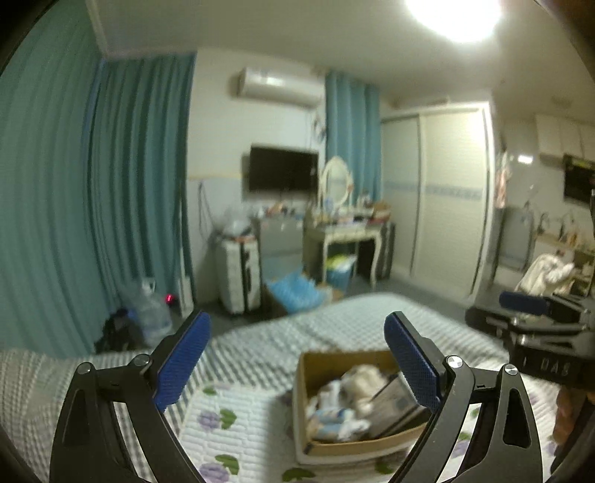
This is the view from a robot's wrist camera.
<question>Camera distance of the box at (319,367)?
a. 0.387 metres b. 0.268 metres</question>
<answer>a.</answer>
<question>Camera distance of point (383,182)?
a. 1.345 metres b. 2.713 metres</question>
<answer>b.</answer>
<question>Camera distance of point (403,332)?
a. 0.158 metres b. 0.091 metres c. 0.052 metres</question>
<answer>b.</answer>
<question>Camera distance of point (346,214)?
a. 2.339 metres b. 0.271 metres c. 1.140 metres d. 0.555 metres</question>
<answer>a.</answer>
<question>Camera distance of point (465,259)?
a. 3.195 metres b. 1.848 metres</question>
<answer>b.</answer>
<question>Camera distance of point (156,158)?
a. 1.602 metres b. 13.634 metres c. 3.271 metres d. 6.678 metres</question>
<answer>a.</answer>
